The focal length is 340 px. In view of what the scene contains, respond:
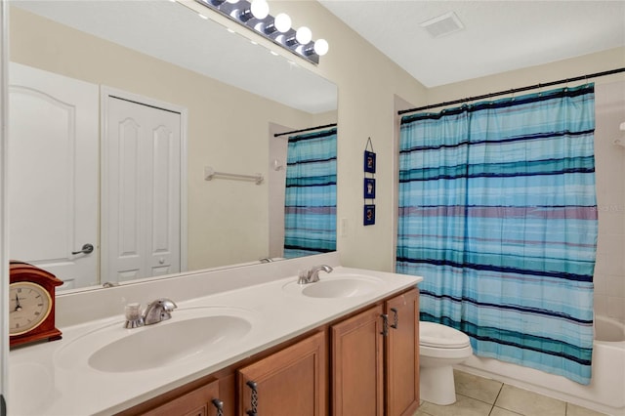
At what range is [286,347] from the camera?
3.50 ft

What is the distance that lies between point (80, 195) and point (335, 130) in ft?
4.75

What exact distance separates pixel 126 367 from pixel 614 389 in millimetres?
2628

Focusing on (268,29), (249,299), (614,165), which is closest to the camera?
(249,299)

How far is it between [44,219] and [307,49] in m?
1.49

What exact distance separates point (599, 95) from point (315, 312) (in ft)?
9.49

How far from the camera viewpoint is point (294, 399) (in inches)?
42.4

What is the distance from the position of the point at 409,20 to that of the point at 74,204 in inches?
82.9

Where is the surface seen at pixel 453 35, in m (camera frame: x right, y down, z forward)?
(0.97, -1.18, 2.34)

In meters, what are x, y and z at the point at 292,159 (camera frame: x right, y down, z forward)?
(-0.11, -0.27, 1.90)

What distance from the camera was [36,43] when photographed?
1.02 meters

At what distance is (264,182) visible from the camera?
5.67ft

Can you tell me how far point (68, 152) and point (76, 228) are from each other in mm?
241

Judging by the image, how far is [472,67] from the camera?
9.30 ft

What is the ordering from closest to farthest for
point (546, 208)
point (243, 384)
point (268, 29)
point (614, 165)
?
1. point (243, 384)
2. point (268, 29)
3. point (546, 208)
4. point (614, 165)

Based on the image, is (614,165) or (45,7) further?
(614,165)

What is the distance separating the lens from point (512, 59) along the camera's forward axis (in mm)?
2686

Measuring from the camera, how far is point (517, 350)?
7.59 ft

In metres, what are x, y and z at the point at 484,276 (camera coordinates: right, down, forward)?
(1.22, 0.49, 2.41)

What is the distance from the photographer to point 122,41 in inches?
47.4

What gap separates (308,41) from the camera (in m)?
1.82

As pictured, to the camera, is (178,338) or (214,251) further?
(214,251)

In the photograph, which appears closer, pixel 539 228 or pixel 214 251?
pixel 214 251
